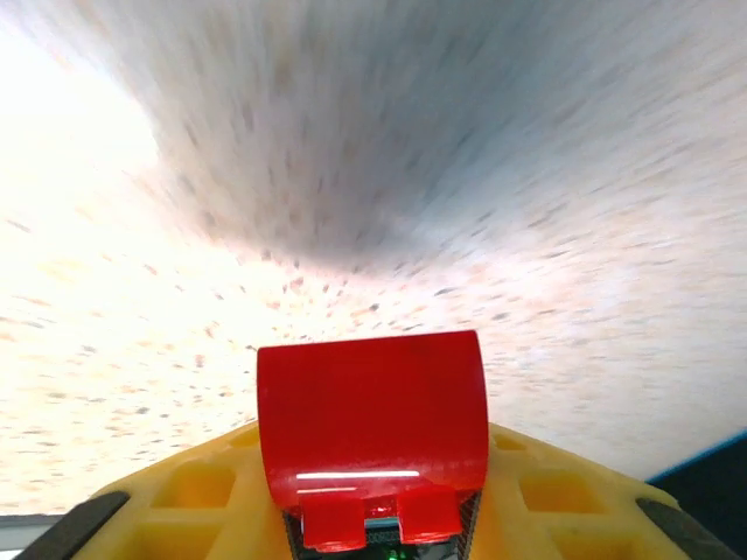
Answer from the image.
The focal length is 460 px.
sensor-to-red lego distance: 6.0 cm.
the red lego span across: 3.0 cm.
